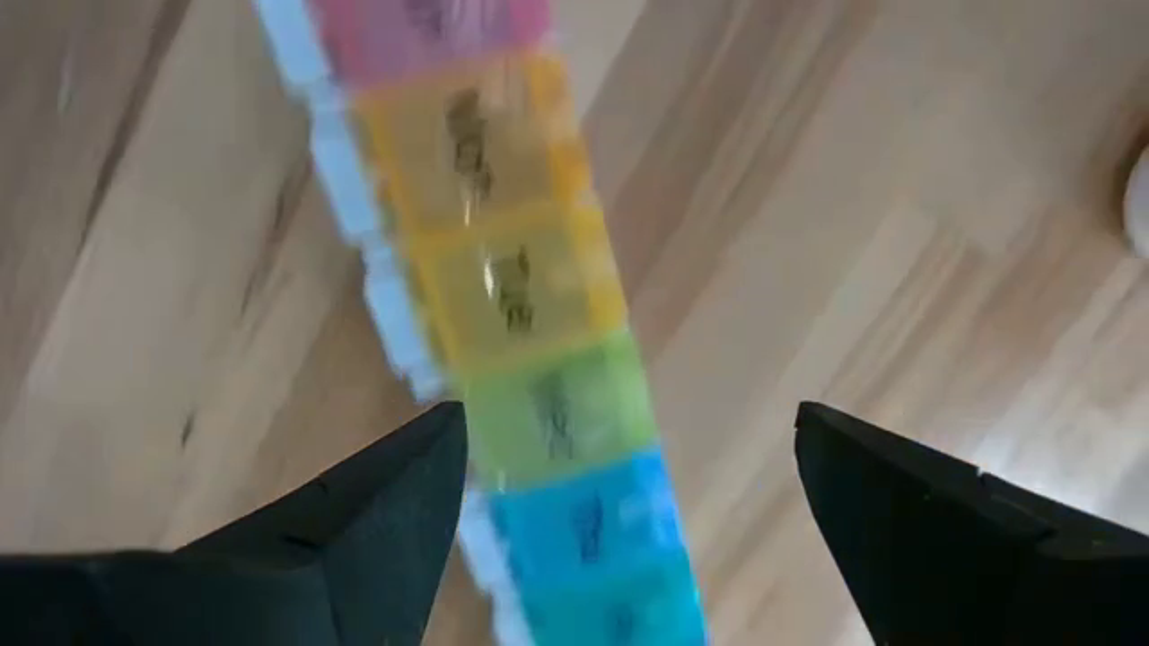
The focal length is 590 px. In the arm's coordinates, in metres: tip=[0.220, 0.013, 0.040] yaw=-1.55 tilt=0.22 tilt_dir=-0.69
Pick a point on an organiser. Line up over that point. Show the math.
Organiser: at (521, 341)
Where the gripper would land: (595, 345)
Offset right in the picture ≈ -0.022 m
Offset up in the picture ≈ 0.009 m
Picture right, in the arm's axes = (cos(yaw), sin(yaw)) = (cos(-1.55), sin(-1.55)) = (0.021, -1.000)
Picture up, in the arm's axes = (-sin(yaw), cos(yaw)) = (1.000, 0.021)
Move = offset right * picture right + offset up * picture up = -0.022 * (0.021, -1.000) + 0.009 * (1.000, 0.021) = (0.009, 0.022) m
New position = tip + move = (0.220, 0.013) + (0.009, 0.022) = (0.229, 0.035) m
Distance to move = sqrt(0.009^2 + 0.022^2) = 0.024 m
Lined up before the move (within 0.02 m)? 0.024 >= 0.02, so no
